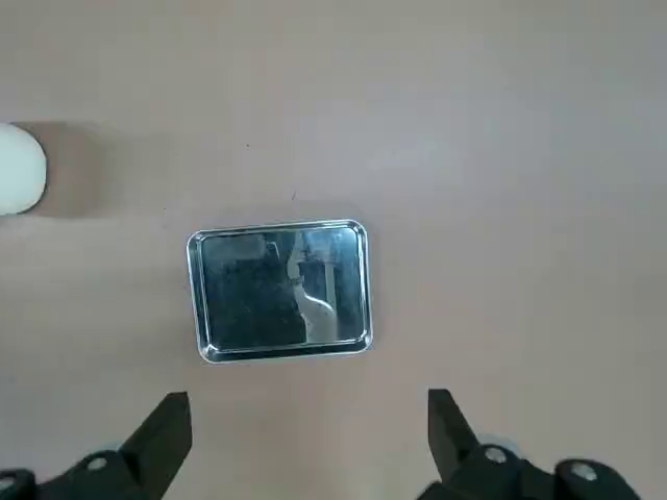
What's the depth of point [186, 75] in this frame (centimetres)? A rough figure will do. 58 centimetres
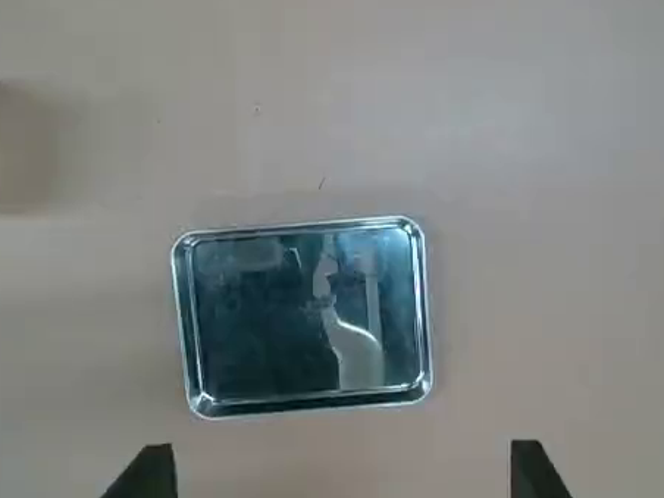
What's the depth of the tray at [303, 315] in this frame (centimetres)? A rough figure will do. 62 centimetres
